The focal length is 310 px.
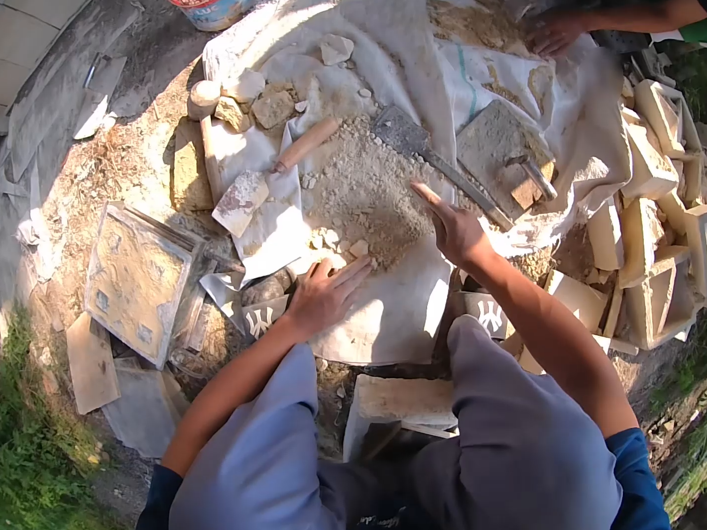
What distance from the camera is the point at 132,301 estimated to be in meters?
0.436

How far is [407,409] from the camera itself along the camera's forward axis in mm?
459

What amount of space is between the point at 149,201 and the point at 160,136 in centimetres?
14.4

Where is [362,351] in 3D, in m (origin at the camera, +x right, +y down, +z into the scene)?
(0.017, 0.162, 0.562)

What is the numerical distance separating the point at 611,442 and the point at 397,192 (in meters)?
0.502

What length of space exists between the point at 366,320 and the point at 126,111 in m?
0.741

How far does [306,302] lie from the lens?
48.9 centimetres

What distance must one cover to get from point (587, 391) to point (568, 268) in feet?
1.305

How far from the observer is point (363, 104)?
0.519m

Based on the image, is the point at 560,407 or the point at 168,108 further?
the point at 168,108

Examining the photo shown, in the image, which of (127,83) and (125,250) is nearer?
(125,250)

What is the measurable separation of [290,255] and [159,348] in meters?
0.298

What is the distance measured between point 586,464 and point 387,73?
0.610m

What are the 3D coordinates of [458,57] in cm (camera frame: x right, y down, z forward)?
(20.1, -40.4, 47.0)

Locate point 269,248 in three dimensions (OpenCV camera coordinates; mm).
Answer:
(-151, -30, 538)

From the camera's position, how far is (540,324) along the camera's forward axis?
13.61 inches

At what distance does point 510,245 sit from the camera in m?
0.542

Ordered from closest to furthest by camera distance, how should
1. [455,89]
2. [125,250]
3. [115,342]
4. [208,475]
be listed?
[208,475] < [125,250] < [455,89] < [115,342]

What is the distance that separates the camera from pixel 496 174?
525mm

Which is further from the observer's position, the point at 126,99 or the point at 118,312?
the point at 126,99

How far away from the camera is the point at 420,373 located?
0.581 metres

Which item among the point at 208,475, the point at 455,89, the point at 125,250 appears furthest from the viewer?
the point at 455,89

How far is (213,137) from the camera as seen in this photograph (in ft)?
1.676
